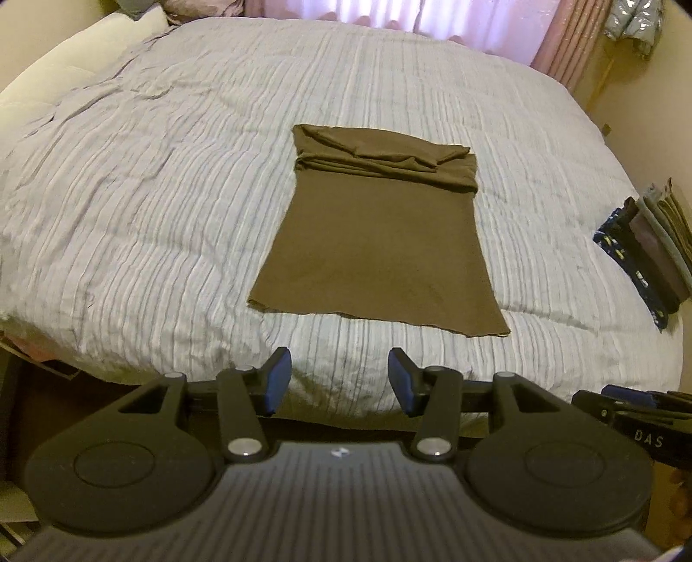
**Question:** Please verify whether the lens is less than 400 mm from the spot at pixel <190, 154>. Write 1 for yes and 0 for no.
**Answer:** 0

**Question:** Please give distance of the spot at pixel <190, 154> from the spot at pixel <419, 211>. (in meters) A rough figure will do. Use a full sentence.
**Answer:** distance from the spot at pixel <190, 154> to the spot at pixel <419, 211> is roughly 0.48 m

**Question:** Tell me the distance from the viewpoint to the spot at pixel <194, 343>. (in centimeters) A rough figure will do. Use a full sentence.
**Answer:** Looking through the camera, the spot at pixel <194, 343> is about 42 cm away.

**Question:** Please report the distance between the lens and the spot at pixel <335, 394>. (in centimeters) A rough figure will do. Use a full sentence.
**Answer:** The spot at pixel <335, 394> lies at roughly 42 cm from the camera.

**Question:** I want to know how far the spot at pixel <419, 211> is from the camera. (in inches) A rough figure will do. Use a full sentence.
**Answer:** The estimated depth of the spot at pixel <419, 211> from the camera is 22 in.

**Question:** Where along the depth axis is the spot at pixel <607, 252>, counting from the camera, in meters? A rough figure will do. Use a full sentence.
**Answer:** The camera is separated from the spot at pixel <607, 252> by 0.59 m.

